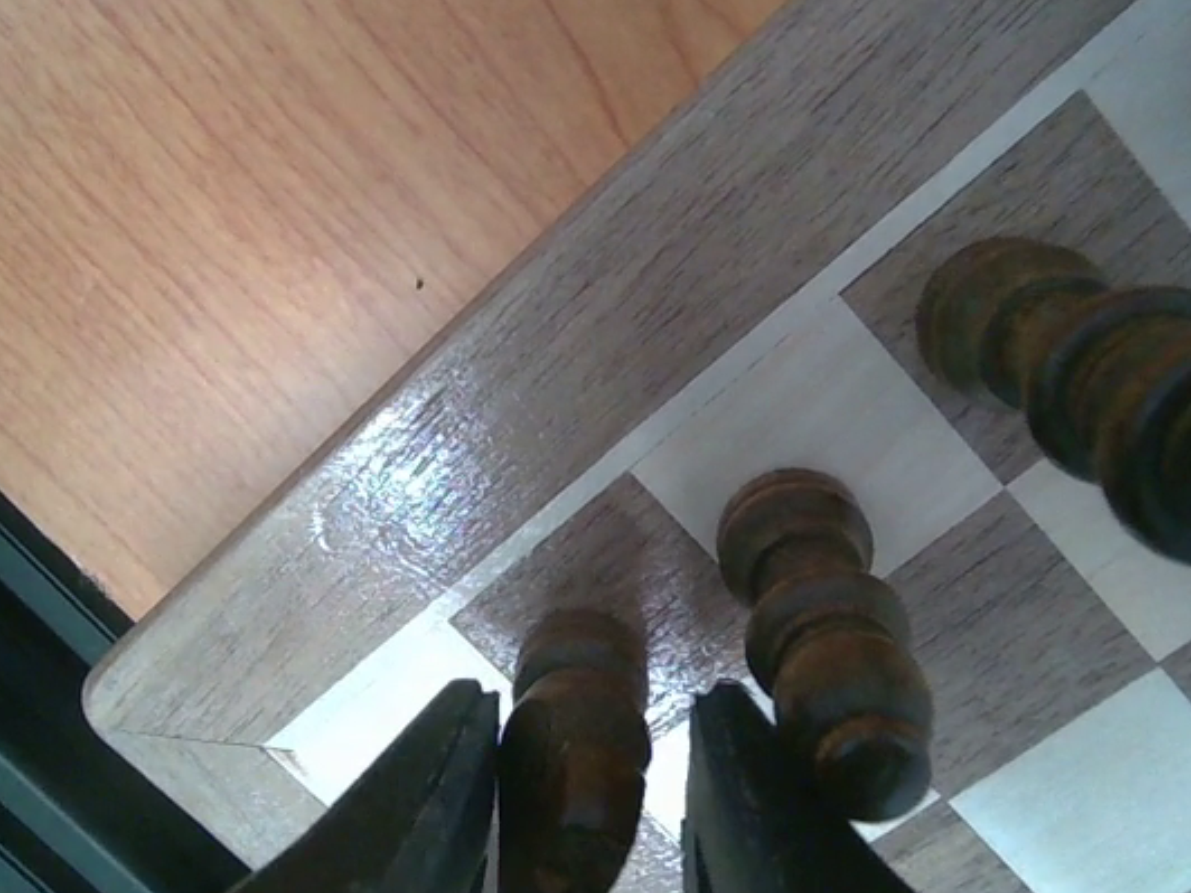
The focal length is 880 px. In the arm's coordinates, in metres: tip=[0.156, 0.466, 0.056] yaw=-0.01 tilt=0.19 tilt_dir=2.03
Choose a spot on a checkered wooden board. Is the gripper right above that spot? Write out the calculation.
Checkered wooden board: at (1116, 811)
Where the gripper would land: (601, 730)
Gap right in the image ≈ 0.063 m
Gap up in the image ≈ -0.018 m
Image right, in the arm's axes = (cos(yaw), sin(yaw)) = (cos(-0.01), sin(-0.01)) = (1.000, -0.010)
Image up, in the arm's axes = (-sin(yaw), cos(yaw)) = (0.010, 1.000)
Move = gap right × image right + gap up × image up = 0.063 × (1.000, -0.010) + (-0.018) × (0.010, 1.000) = (0.063, -0.019) m
Target = tip + move = (0.156, 0.466) + (0.063, -0.019) = (0.219, 0.447) m
Length of the move = √(0.063² + (-0.019)²) = 0.066 m
Lined up (within 0.02 m)? 0.066 ≥ 0.02, so no
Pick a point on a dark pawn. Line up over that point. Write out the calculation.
Dark pawn: at (827, 638)
Where the gripper would land: (601, 730)
Gap right in the image ≈ 0.020 m
Gap up in the image ≈ 0.021 m
Image right, in the arm's axes = (cos(yaw), sin(yaw)) = (cos(-0.01), sin(-0.01)) = (1.000, -0.010)
Image up, in the arm's axes = (-sin(yaw), cos(yaw)) = (0.010, 1.000)
Move = gap right × image right + gap up × image up = 0.020 × (1.000, -0.010) + 0.021 × (0.010, 1.000) = (0.020, 0.021) m
Target = tip + move = (0.156, 0.466) + (0.020, 0.021) = (0.176, 0.487) m
Length of the move = √(0.020² + 0.021²) = 0.029 m
Already lined up (within 0.02 m)? 0.029 ≥ 0.02, so no
